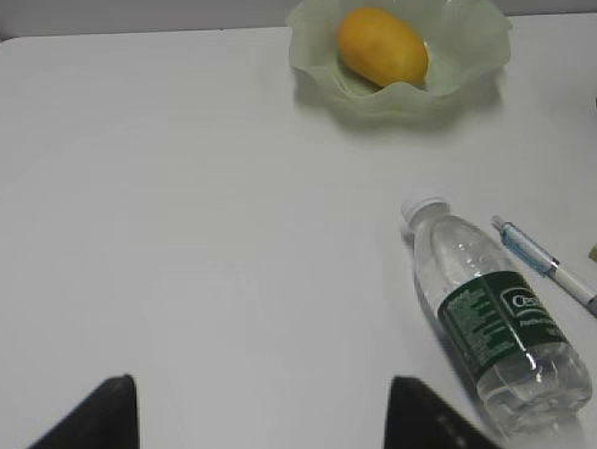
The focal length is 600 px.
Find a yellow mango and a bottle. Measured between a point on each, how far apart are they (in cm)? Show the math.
Yellow mango: pixel (380, 48), depth ≈ 56.3 cm
Bottle: pixel (531, 378), depth ≈ 33.4 cm
Difference across the image ≈ 26.5 cm
Depth difference = 56.3 − 33.4 = 22.9 cm
Total distance = √(difference across the image² + depth difference²) = √(26.5² + 22.9²) = 35.0 cm
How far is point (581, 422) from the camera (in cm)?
36.4
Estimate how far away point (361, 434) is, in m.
0.365
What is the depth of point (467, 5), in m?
0.591
